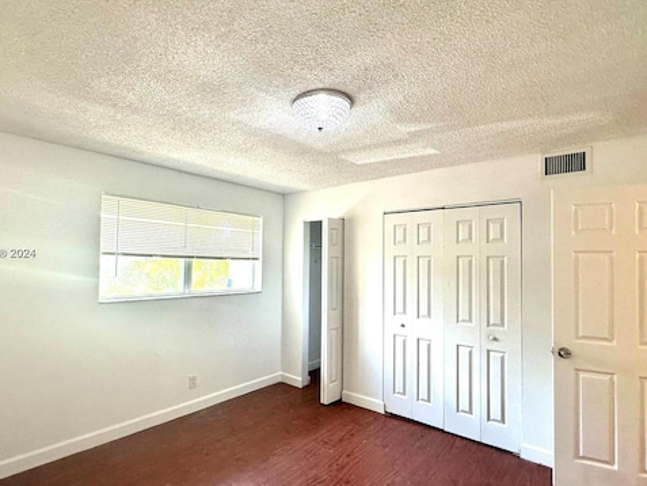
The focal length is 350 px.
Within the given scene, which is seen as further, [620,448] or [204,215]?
[204,215]

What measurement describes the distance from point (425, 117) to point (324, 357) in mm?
2670

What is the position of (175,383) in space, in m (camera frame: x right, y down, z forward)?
(-1.49, 1.41, 3.36)

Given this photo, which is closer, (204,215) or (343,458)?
(343,458)

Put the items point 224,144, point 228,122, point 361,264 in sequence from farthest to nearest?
point 361,264 > point 224,144 > point 228,122

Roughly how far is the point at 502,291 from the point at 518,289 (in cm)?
12

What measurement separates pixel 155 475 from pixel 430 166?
3.44m

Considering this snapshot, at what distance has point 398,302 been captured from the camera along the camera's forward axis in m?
3.70

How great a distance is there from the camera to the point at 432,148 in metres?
2.91

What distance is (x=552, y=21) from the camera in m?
1.42

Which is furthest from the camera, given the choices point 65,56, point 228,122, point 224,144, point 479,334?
point 479,334

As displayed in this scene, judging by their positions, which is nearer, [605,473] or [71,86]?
[71,86]

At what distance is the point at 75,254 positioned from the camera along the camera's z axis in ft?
8.88

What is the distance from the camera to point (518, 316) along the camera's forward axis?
9.99 ft

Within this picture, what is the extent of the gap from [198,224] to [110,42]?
235 cm

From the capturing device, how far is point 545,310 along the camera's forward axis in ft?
9.65

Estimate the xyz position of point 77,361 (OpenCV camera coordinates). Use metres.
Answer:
(-2.02, 0.97, 2.68)

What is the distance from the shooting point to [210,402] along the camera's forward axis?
12.0ft

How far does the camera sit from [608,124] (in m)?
2.48

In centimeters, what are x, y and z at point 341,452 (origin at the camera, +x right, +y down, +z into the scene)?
(13, 173, 286)

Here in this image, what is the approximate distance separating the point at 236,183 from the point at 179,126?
1707mm

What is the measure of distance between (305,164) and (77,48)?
2.03 metres

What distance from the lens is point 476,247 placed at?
3270 mm
